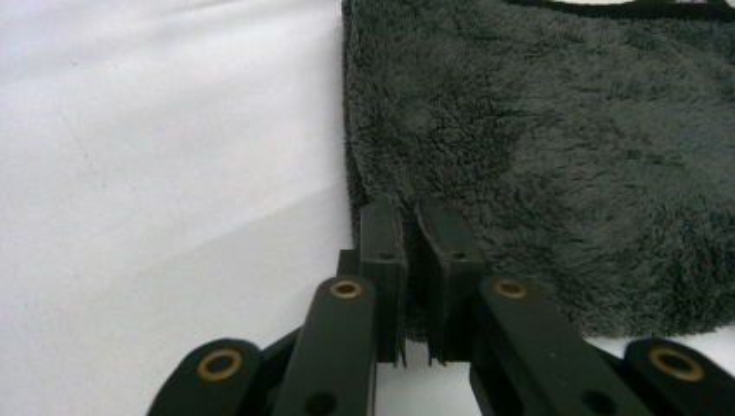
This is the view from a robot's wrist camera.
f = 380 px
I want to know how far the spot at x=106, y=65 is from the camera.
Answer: ~0.140 meters.
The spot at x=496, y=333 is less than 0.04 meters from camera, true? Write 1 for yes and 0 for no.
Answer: 0
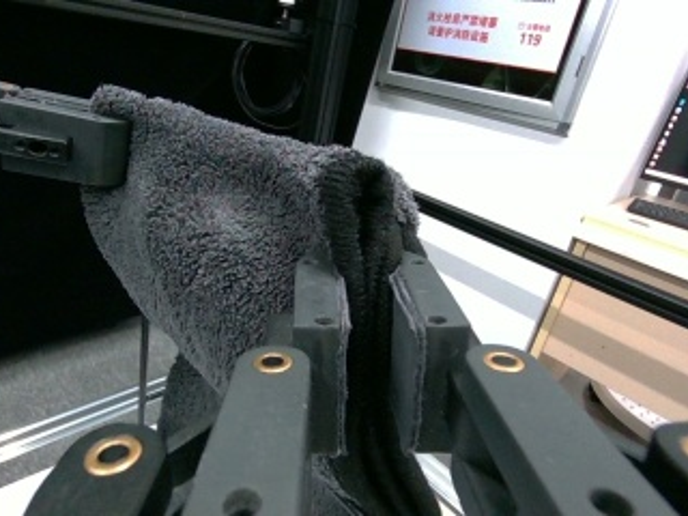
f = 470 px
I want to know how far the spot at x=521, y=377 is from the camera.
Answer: ~0.068 meters.
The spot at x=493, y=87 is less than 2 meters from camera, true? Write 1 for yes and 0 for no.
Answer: 1
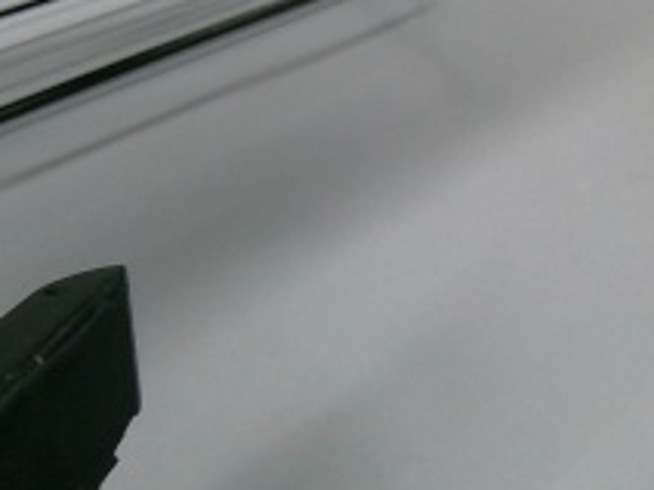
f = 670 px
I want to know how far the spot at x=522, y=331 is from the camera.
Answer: ~0.167 meters.
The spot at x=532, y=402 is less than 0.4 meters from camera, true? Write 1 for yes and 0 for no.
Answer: 1
